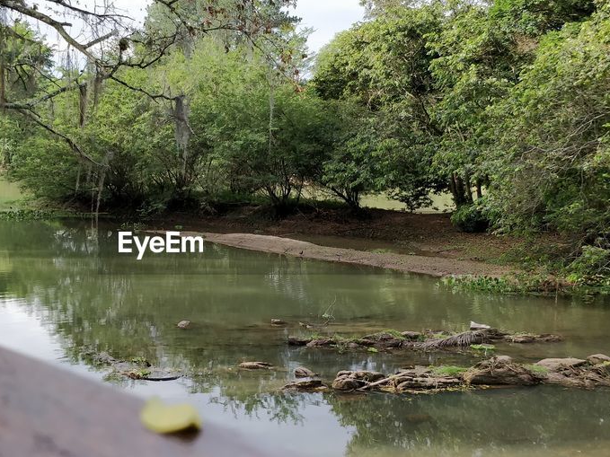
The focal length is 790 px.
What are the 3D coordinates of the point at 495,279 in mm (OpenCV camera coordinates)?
(3092, 836, 12949)

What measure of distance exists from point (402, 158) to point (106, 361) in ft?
45.2

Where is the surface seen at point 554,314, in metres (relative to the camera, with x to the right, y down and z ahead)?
(3.36, 1.16, 10.74)

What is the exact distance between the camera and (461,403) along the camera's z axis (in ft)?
21.4

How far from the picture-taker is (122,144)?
23594 millimetres

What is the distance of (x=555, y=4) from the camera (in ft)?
57.4

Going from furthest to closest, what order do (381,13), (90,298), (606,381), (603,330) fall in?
(381,13) > (90,298) > (603,330) > (606,381)

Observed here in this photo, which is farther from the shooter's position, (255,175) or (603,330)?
(255,175)

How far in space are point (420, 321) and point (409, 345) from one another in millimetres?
1622

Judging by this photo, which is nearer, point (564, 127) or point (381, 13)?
point (564, 127)

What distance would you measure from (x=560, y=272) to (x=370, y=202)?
16855 millimetres

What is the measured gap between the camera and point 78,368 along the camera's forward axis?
284 inches

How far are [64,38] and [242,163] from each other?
15049mm

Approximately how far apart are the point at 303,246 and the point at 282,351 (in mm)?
9678

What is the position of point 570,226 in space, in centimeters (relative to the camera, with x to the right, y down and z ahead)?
(429, -3, 1295)

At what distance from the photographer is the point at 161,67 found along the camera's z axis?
83.8ft

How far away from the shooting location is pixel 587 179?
12.8 metres

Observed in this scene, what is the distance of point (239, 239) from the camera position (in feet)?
64.3

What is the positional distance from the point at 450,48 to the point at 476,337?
1044 centimetres

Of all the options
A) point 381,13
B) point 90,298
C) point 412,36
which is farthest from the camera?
point 381,13

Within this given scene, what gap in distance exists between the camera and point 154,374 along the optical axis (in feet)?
23.2

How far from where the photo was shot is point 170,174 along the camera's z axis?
24480 millimetres
